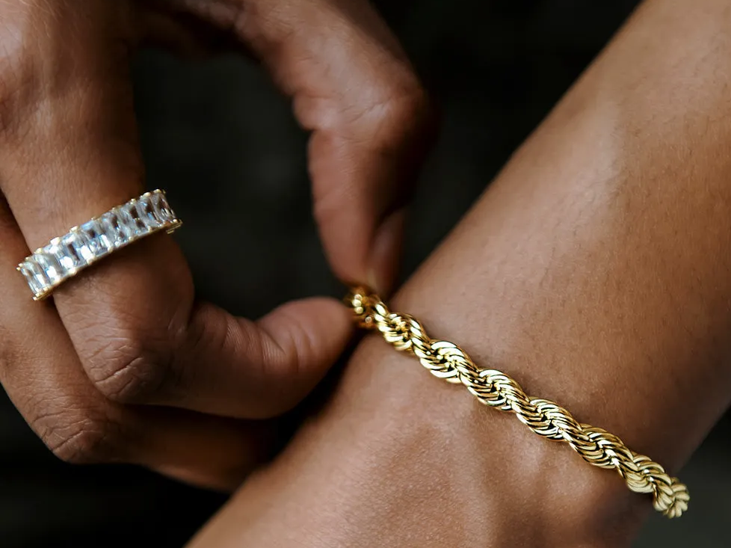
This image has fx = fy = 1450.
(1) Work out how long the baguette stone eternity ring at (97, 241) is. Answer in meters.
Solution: Estimated 0.022 m.
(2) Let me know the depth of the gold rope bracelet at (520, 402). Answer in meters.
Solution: It's 0.211 m away.
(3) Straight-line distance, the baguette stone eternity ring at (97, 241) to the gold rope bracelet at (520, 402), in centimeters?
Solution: They're about 6.4 cm apart.
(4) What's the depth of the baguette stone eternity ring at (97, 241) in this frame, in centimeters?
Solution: 20.0 cm, roughly.
